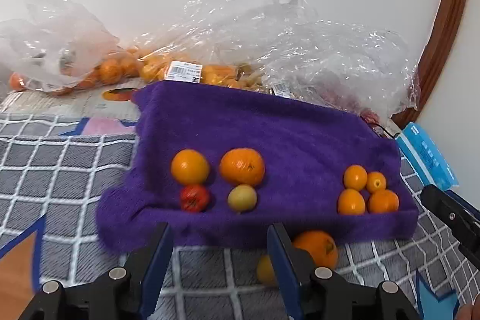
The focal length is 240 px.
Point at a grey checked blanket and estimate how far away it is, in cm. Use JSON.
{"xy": [32, 170], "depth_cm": 18.8}
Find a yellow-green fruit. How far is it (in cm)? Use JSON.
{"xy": [241, 197], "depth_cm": 19.8}
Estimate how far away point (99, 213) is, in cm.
14.2
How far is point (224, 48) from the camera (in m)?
0.338
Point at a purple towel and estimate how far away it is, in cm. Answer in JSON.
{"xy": [262, 132], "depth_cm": 30.5}
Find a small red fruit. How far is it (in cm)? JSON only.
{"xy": [194, 197], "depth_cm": 18.8}
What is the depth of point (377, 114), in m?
0.416
